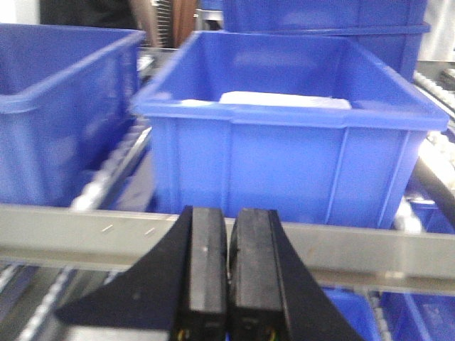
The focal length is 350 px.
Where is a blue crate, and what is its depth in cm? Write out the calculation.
Location: (284, 157)
Opposite edges: (147, 117), (424, 138)
Size in the image = sqrt((424 - 147)**2 + (138 - 117)**2) = 278 px
True size ~ 32.4 cm
Distance from the camera = focal length * true size / size in the image = 350 * 32.4 / 278 = 40.8 cm
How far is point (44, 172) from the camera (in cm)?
46.1
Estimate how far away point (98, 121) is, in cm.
61.6
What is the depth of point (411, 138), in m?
0.405
